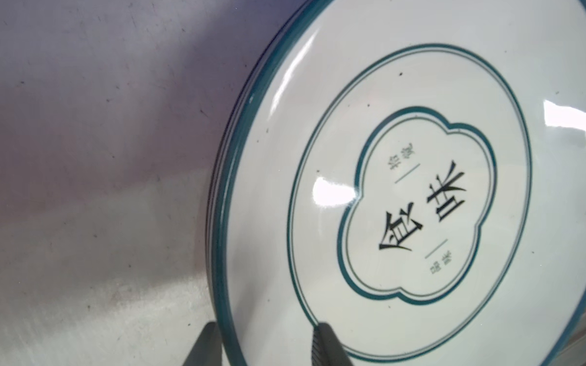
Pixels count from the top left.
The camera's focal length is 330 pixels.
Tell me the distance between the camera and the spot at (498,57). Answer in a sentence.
That's 0.14m.
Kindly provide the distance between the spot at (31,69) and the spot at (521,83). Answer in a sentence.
That's roughly 0.19m.
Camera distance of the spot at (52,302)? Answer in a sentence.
The camera is 0.11m from the spot at (52,302).
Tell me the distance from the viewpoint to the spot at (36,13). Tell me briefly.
0.09m or so.
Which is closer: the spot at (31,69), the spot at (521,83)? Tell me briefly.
The spot at (31,69).
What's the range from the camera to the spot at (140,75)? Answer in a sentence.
The camera is 0.11m from the spot at (140,75).
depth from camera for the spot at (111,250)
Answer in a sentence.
I'd say 0.12m.
